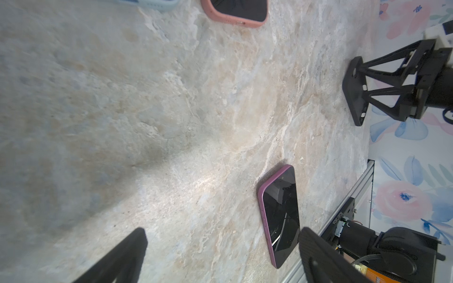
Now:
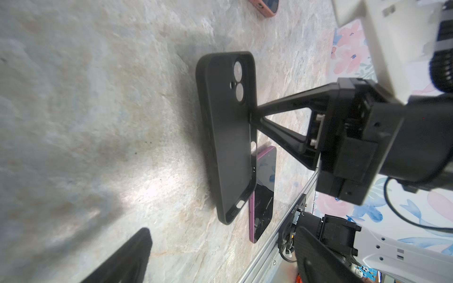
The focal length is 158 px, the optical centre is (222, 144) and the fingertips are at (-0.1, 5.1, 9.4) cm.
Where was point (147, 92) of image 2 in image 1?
[115, 170]
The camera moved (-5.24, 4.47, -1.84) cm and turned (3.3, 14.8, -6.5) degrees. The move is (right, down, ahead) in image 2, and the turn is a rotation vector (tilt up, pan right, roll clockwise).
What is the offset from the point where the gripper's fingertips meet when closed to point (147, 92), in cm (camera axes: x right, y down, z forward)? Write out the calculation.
In image 1: (115, 170)
Lens distortion: small
Corrected for the turn = (115, 170) rotated by (-3.3, -14.8, 6.5) degrees = (35, 169)
Disparity in x = 35 − 147 = -112 px
Pixels from centre = 35 − 222 = -187 px
Depth = (focal length × move right − pixels from centre × move ahead) ÷ disparity = (158 × (-5.24) − (-187) × (-1.84)) ÷ (-112) = (-827.92 − 344.08) ÷ (-112) = -1172 ÷ (-112) = 10.5 cm
Right of the camera ≈ -4.9 cm
Down from the camera ≈ -3.2 cm
Offset = (right, down, depth) − fingertips = (-4.9, -3.2, 10.5) − (-0.1, 5.1, 9.4) = (-4.8, -8.3, 1.1) cm
Between the fingers? no
